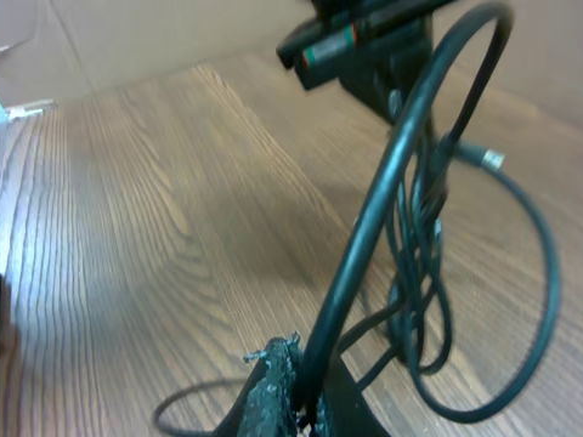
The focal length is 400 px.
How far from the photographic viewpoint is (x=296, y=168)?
531 millimetres

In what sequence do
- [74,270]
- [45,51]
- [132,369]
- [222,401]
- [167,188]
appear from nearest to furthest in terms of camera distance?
[222,401] → [132,369] → [74,270] → [167,188] → [45,51]

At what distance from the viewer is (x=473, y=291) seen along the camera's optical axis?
365 millimetres

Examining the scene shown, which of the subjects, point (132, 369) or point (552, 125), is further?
point (552, 125)

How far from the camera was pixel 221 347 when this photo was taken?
35.7 cm

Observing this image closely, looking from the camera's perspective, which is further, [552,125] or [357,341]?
[552,125]

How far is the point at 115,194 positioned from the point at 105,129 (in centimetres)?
19.2

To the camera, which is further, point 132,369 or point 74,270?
point 74,270

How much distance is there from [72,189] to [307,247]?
35.2cm

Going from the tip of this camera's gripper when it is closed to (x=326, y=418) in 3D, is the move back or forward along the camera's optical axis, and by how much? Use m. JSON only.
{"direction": "back", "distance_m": 0.035}

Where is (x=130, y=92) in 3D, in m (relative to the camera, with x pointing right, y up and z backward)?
(-0.303, 0.238, -0.758)

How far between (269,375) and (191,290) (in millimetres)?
351

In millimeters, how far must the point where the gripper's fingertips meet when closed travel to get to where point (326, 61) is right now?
157

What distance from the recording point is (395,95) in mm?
208

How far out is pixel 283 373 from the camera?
0.074 meters

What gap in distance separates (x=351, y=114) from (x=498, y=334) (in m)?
0.394

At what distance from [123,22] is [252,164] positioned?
41.4cm

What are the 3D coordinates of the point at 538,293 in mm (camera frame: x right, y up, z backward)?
(231, -70, -355)

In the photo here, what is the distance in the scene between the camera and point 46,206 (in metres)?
0.538

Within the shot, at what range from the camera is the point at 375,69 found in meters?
0.199

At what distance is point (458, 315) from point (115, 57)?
2.431 feet

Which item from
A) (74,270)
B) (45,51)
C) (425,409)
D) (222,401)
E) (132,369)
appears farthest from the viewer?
(45,51)

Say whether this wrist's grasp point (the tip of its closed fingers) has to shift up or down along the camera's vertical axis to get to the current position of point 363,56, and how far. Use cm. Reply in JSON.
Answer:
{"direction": "up", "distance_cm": 11.6}

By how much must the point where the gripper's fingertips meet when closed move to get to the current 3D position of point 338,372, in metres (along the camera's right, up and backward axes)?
(0.004, 0.005, 0.021)

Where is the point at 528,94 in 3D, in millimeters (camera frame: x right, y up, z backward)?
(365, 191, -582)

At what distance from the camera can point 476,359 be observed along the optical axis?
0.319m

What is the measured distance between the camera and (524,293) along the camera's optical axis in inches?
14.05
